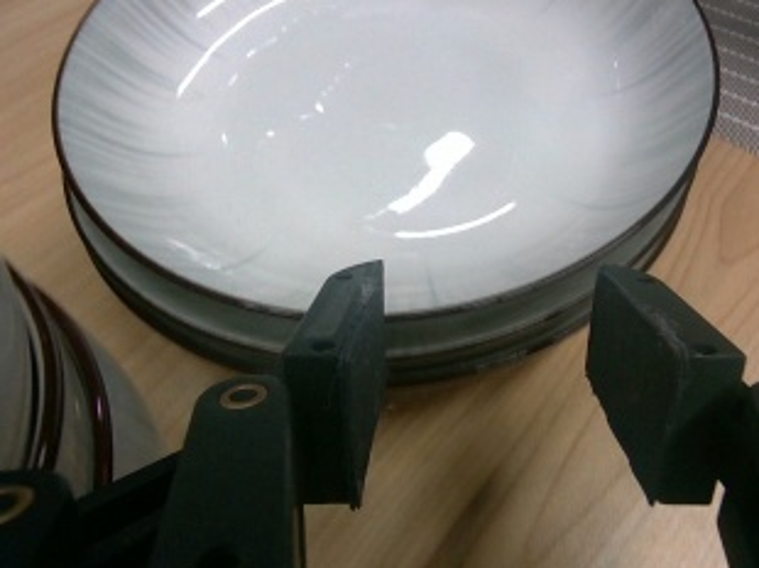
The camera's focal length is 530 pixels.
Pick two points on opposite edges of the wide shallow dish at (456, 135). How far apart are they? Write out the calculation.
True size ≈ 14.3 cm
Edge pixels: (67, 187), (686, 187)
Apparent size = 686 − 67 = 619 px
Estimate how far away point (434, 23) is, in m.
0.196
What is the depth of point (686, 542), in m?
0.125
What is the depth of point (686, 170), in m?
0.124
